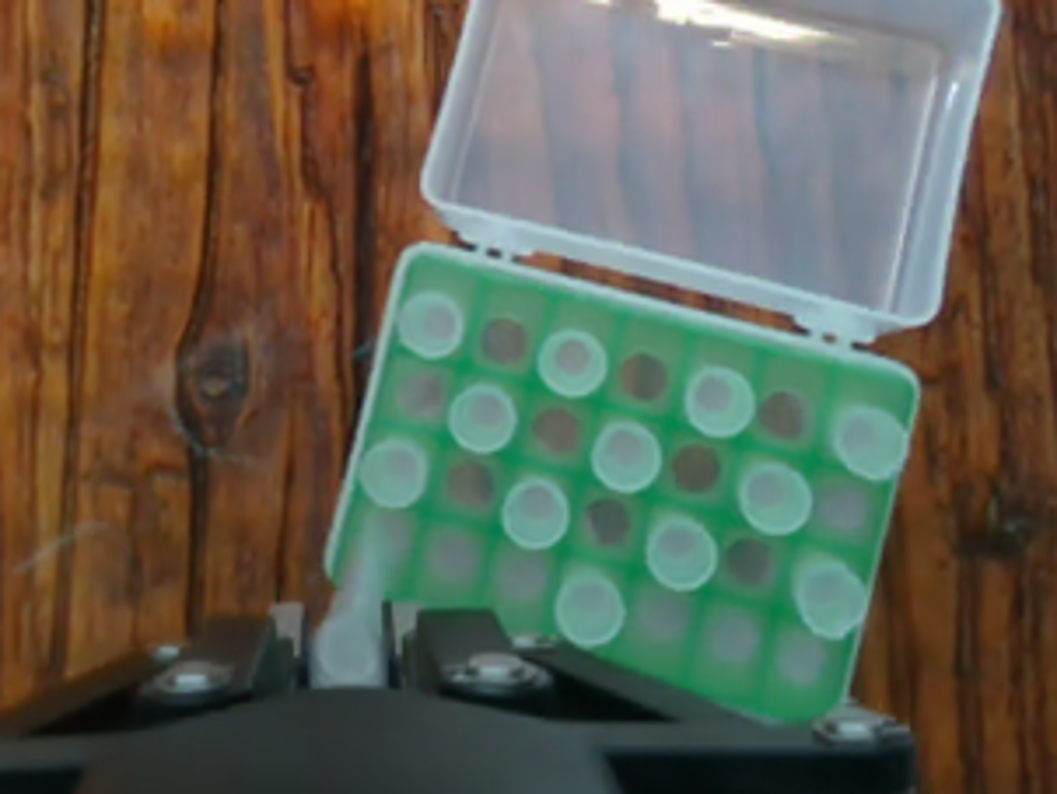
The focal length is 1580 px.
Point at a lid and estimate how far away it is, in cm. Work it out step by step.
Position in the image: (701, 127)
Edge pixels: (465, 36), (963, 162)
Span in the image = sqrt((963 - 465)^2 + (162 - 36)^2) = 514 px
True span ≈ 15.1 cm
Distance from the camera = focal length * true span / span in the image = 1580 * 15.1 / 514 = 46.4 cm
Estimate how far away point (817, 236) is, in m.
0.483
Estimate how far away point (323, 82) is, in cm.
51.9
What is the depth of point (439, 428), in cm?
37.2
